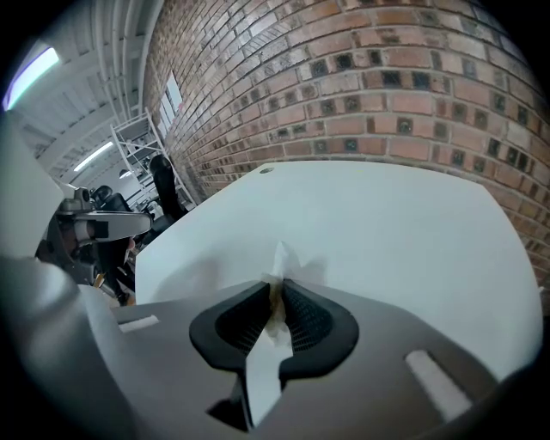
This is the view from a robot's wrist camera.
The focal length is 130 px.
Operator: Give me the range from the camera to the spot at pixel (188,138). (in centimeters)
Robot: The depth is 89.1 cm.
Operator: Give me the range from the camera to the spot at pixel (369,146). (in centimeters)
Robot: The depth is 30.0 cm.
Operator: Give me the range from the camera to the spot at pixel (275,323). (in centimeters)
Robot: The depth is 9.7 cm.
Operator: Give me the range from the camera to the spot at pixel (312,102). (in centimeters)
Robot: The depth is 31.1 cm.
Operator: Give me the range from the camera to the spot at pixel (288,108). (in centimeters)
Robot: The depth is 36.3 cm.
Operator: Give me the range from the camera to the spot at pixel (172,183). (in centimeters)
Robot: The depth is 112.5 cm.
